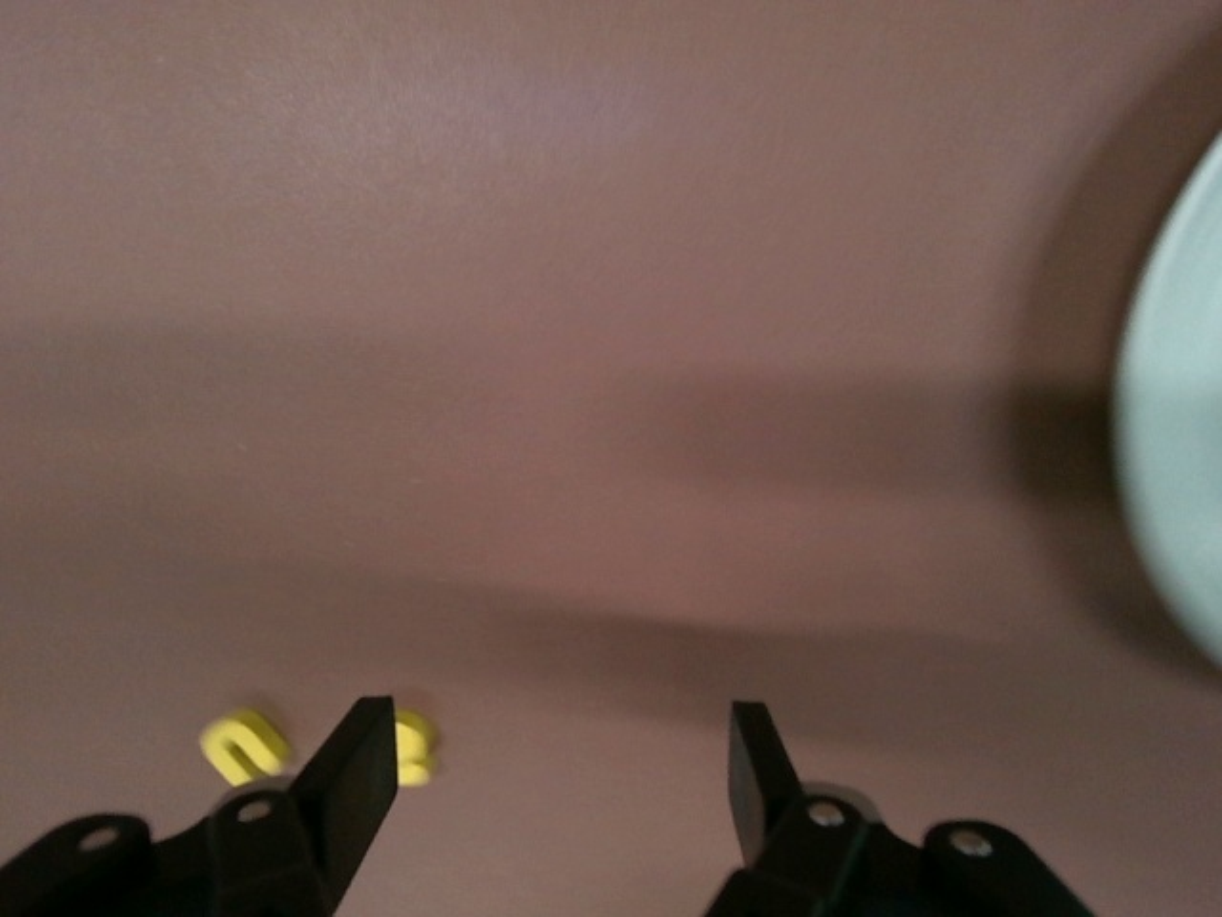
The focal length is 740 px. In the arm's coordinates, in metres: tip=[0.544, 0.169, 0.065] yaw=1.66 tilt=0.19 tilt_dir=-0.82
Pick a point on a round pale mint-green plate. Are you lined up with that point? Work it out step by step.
Round pale mint-green plate: at (1169, 377)
Going straight down, the gripper lands at: (611, 603)
Error right in the picture ≈ 0.140 m
Error up in the picture ≈ 0.074 m
Picture right, in the arm's axes = (cos(yaw), sin(yaw)) = (cos(1.66), sin(1.66)) = (-0.089, 0.996)
Picture up, in the arm's axes = (-sin(yaw), cos(yaw)) = (-0.996, -0.089)
Move = error right · picture right + error up · picture up = 0.140 · (-0.089, 0.996) + 0.074 · (-0.996, -0.089) = (-0.086, 0.133) m
New position = tip + move = (0.544, 0.169) + (-0.086, 0.133) = (0.458, 0.302) m
Distance to move = √((-0.086)² + 0.133²) = 0.158 m
Lined up (within 0.02 m)? 0.158 ≥ 0.02, so no
